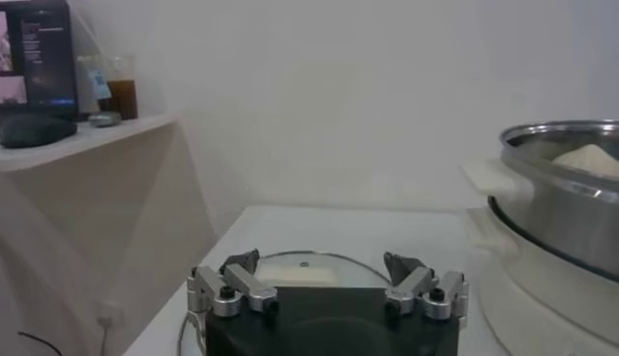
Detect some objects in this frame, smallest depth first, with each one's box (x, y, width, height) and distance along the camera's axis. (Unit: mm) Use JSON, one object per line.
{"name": "glass pot lid", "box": [177, 251, 214, 105], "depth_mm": 371}
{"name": "white wall shelf", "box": [0, 115, 176, 57], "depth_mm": 522}
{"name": "small gray round object", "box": [88, 111, 34, 17], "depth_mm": 583}
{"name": "black computer monitor", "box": [0, 0, 78, 119], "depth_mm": 674}

